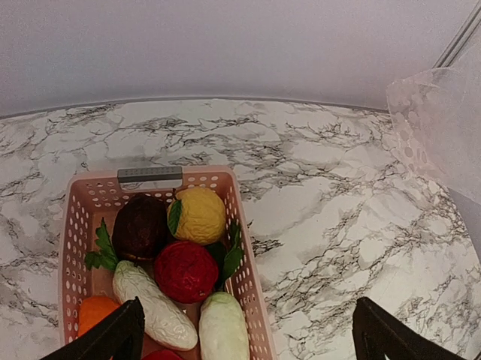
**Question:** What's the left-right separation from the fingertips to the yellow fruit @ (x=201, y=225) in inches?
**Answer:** left: 2.0 in

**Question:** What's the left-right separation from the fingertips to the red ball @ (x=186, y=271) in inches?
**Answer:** left: 2.4 in

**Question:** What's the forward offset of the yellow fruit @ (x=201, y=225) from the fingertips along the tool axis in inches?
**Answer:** about 6.9 in

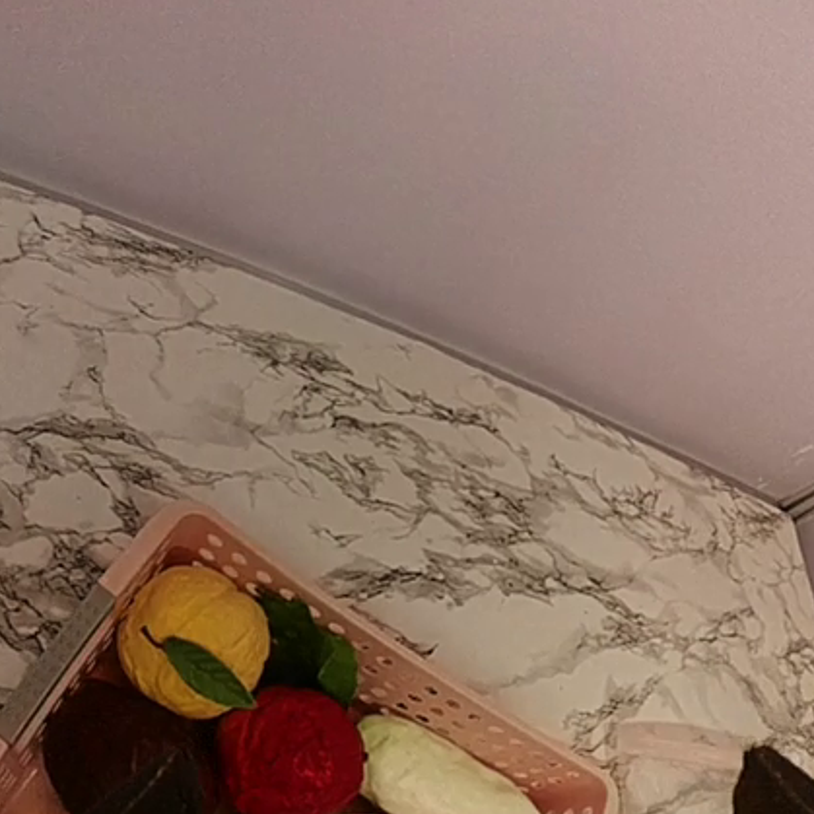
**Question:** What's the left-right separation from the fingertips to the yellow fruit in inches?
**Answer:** left: 4.8 in

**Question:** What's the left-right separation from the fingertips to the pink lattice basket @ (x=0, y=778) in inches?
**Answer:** left: 7.4 in

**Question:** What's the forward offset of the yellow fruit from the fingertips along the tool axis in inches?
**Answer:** about 6.2 in

